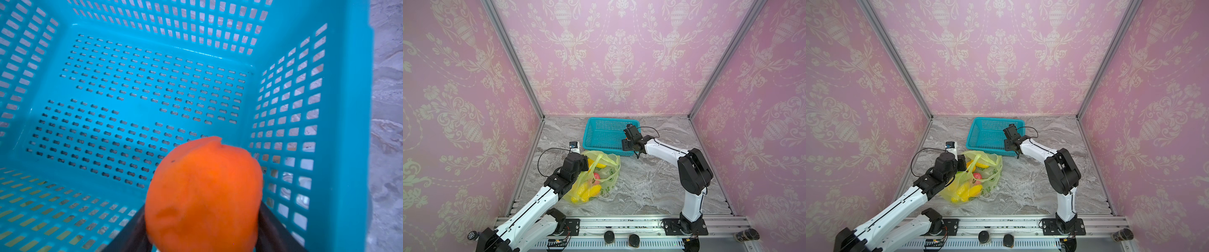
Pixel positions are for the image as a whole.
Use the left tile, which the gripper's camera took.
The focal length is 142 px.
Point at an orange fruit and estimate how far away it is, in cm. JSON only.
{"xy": [205, 191], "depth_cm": 6.7}
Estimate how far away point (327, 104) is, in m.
0.088
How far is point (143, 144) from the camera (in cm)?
17.8
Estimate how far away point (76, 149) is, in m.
0.181
